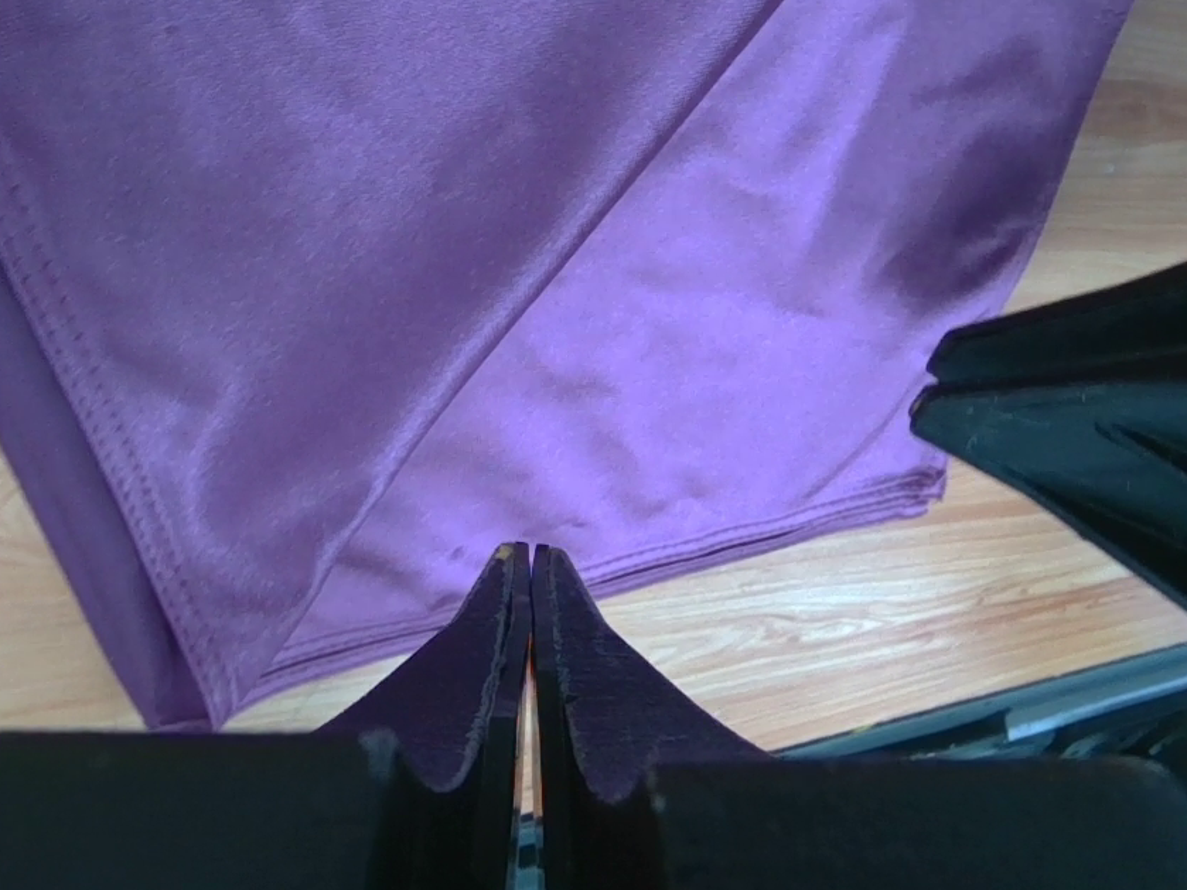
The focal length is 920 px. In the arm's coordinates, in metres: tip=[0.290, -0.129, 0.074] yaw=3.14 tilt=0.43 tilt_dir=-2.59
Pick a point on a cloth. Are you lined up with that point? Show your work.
Cloth: at (456, 241)
Going straight down, the gripper lands at: (422, 363)
Error right in the image ≈ 0.009 m
Error up in the image ≈ 0.027 m
Image right, in the arm's axes = (cos(yaw), sin(yaw)) = (cos(3.14), sin(3.14)) = (-1.000, 0.002)
Image up, in the arm's axes = (-sin(yaw), cos(yaw)) = (-0.002, -1.000)
Move = error right * image right + error up * image up = 0.009 * (-1.000, 0.002) + 0.027 * (-0.002, -1.000) = (-0.009, -0.027) m
Target = tip + move = (0.290, -0.129) + (-0.009, -0.027) = (0.281, -0.156) m
Distance to move = sqrt((-0.009)^2 + (-0.027)^2) = 0.028 m
Lined up (within 0.02 m)? 0.028 >= 0.02, so no
